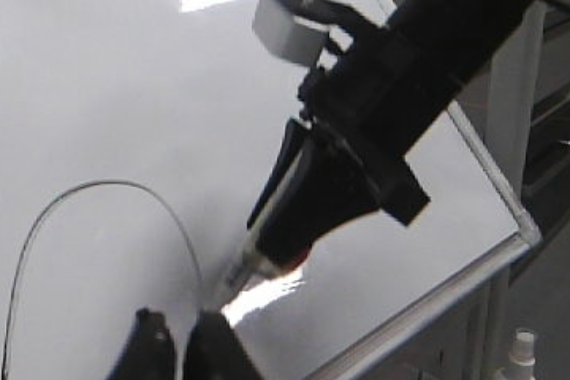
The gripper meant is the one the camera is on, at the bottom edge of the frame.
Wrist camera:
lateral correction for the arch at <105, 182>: left
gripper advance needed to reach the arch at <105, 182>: 0.35 meters
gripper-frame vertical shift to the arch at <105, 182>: 0.12 meters down
